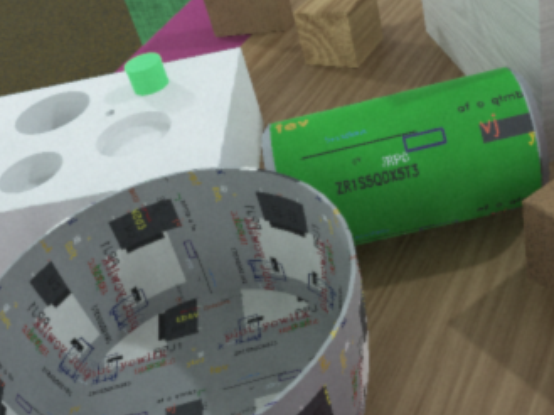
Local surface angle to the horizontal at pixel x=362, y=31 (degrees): 90
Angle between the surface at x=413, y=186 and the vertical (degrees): 17
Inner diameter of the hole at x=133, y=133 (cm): 4.2
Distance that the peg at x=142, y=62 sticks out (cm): 1.5
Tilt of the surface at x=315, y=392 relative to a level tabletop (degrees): 88
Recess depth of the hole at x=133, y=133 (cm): 0.7
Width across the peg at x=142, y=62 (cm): 2.1
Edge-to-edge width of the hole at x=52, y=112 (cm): 4.6
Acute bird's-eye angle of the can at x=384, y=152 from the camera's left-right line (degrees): 3
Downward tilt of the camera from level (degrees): 37
